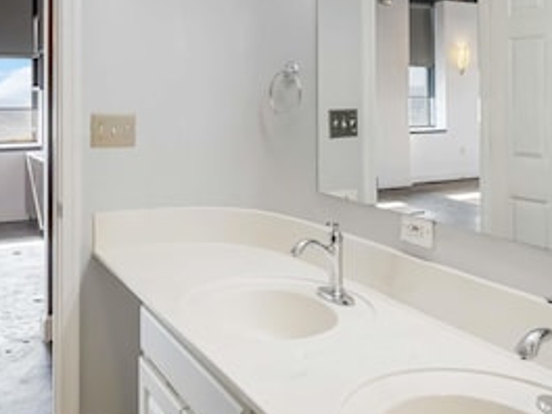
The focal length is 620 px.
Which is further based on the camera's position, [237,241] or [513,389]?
[237,241]

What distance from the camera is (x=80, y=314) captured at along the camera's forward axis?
2.31m

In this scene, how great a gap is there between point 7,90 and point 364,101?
6.16 metres

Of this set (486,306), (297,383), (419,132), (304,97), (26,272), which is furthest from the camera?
(26,272)

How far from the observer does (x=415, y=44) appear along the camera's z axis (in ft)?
5.41

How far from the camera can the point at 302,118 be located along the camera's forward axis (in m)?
2.16

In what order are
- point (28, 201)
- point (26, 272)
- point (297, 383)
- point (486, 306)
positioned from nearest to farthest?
1. point (297, 383)
2. point (486, 306)
3. point (26, 272)
4. point (28, 201)

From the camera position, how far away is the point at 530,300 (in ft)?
4.30

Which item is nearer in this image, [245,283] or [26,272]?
[245,283]

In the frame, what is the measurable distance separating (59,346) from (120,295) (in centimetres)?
27

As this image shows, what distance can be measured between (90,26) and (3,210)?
532 centimetres

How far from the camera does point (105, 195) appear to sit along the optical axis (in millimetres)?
2274

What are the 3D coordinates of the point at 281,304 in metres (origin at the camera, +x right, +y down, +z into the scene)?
(0.02, 0.27, 1.82)

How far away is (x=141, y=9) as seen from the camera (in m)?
2.24

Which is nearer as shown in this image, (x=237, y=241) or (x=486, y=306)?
(x=486, y=306)

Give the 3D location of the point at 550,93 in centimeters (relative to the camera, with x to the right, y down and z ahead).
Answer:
(58, -24, 128)

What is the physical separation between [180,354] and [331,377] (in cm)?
47

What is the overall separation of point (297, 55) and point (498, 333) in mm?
1203

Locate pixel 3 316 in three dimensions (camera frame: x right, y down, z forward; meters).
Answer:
(-1.74, 0.69, 4.11)

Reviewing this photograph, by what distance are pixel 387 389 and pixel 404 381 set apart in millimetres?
52

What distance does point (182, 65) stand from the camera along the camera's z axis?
233 centimetres

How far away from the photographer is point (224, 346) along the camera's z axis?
4.35ft

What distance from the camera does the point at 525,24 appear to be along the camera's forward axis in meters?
1.32
